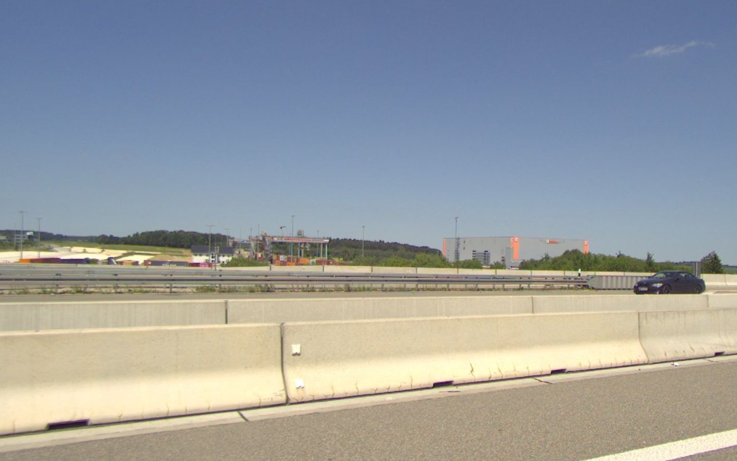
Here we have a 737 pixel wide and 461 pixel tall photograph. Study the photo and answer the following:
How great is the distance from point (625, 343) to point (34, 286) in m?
21.1

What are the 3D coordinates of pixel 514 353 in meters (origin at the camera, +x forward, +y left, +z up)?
(7.49, -2.00, -1.62)

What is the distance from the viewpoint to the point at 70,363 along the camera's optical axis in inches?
203

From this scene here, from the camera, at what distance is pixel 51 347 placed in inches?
200

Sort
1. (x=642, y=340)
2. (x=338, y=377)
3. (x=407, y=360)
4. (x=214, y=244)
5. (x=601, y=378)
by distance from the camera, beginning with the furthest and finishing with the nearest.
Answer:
(x=214, y=244) > (x=642, y=340) > (x=601, y=378) > (x=407, y=360) > (x=338, y=377)

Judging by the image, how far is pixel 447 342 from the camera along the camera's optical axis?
705 centimetres

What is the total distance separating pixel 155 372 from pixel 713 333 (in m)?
9.42

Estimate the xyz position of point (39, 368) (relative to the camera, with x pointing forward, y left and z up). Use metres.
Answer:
(5.01, 2.89, -1.17)

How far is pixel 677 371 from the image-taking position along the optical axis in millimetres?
7827

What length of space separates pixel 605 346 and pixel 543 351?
4.35ft

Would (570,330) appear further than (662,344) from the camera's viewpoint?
No

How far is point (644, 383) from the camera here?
6.98 meters

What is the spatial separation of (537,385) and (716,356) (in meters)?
4.57

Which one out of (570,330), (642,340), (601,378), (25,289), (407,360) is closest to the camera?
(407,360)

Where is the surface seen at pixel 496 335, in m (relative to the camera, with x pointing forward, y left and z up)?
(7.46, -1.74, -1.37)

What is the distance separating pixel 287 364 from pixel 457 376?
221cm

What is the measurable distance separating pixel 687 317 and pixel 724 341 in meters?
1.11

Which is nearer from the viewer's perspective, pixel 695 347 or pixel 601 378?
pixel 601 378

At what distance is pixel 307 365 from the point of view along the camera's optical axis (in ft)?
20.3

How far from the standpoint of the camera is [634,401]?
19.7ft

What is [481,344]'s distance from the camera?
24.0 ft

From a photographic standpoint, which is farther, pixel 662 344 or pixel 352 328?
pixel 662 344

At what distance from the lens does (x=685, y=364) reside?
8.35 meters
